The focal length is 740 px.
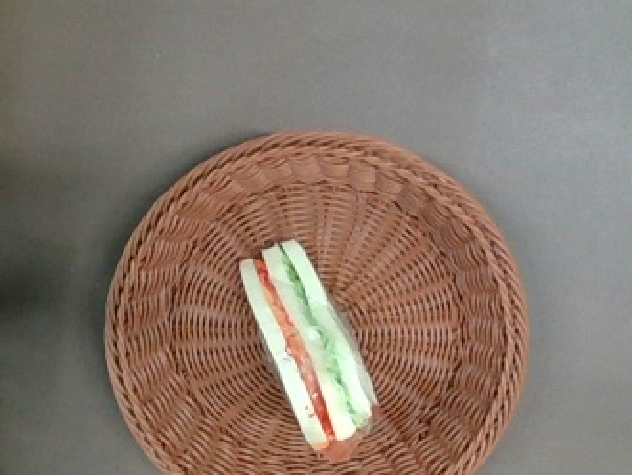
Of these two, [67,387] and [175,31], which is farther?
[67,387]

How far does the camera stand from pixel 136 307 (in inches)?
20.58

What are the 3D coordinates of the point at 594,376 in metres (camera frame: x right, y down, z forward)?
(0.217, 0.109, 0.575)

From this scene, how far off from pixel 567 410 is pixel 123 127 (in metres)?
0.404

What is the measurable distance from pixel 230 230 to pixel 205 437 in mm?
160

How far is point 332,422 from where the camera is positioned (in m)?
0.453

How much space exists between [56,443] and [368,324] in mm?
269

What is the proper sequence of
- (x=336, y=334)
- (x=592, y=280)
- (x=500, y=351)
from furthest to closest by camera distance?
(x=592, y=280) → (x=500, y=351) → (x=336, y=334)

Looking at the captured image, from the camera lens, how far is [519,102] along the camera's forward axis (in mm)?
543

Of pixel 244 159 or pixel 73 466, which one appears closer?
pixel 244 159

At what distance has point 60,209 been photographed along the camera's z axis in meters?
0.559

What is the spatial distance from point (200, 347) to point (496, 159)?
10.30 inches

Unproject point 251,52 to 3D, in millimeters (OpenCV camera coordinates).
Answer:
(-46, -133, 539)

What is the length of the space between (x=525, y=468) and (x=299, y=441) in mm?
182

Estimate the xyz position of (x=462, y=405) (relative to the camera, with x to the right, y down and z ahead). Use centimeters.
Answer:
(10.9, 12.5, 54.8)

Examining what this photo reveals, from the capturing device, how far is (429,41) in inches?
21.14

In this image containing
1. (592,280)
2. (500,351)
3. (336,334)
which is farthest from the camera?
(592,280)

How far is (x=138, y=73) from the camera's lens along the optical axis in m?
0.543

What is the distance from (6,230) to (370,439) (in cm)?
32.0

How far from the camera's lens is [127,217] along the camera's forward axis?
55.9 cm

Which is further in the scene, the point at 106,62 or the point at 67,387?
the point at 67,387

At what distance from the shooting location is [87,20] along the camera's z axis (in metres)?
0.537

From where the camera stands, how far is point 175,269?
541 millimetres
